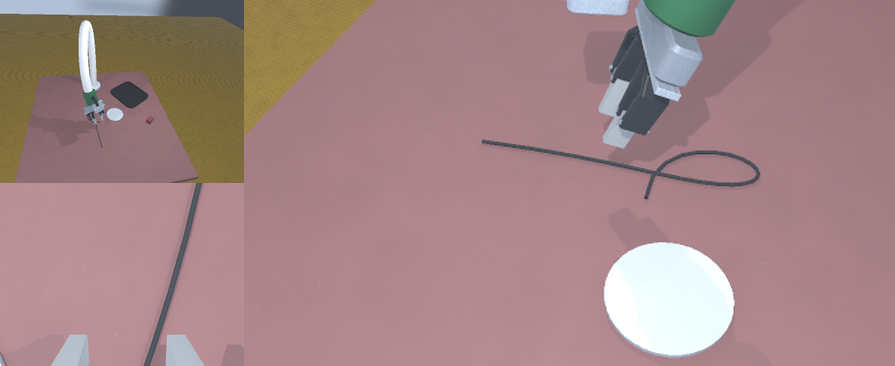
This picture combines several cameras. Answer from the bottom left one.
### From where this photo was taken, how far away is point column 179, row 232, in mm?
176 millimetres.

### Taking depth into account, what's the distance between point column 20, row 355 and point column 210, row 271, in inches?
5.2 inches.

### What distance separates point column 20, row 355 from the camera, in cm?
17.5 centimetres.

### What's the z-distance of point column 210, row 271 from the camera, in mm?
170 millimetres.

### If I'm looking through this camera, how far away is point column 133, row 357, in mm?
167 millimetres.

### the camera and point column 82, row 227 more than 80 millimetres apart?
Yes.

